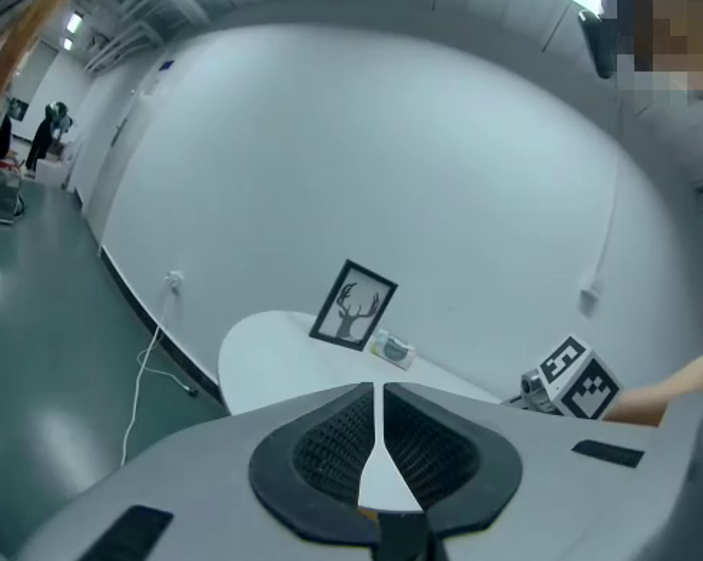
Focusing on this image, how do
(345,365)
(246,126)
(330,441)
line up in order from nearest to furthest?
(330,441), (345,365), (246,126)

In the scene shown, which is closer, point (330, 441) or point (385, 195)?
point (330, 441)

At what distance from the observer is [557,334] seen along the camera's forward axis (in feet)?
2.084

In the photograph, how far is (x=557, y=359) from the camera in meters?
0.166

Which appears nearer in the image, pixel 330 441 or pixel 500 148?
pixel 330 441

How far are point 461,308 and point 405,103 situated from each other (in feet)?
2.964

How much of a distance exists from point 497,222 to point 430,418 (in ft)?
2.816

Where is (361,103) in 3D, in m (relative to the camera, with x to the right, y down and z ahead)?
(0.029, -0.800, 0.816)

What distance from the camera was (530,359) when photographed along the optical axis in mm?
658

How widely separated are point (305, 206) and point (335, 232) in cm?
17.5

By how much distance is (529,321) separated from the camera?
665mm

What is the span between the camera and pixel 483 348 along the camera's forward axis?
702 mm

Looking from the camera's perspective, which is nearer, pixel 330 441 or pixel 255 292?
pixel 330 441

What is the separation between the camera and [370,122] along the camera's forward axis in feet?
2.644

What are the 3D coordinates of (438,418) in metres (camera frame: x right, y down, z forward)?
(0.031, 0.050, 0.067)

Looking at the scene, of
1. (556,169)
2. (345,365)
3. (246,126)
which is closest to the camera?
(345,365)

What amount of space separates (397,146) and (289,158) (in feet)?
1.547

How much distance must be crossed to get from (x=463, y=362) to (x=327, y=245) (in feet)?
2.251

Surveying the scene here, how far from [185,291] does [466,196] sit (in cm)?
137.9

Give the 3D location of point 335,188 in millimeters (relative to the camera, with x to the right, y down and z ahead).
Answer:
(-67, -371, 832)

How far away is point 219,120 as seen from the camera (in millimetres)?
996

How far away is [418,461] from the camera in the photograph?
7.3 centimetres

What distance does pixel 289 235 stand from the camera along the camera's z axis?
87.0 centimetres
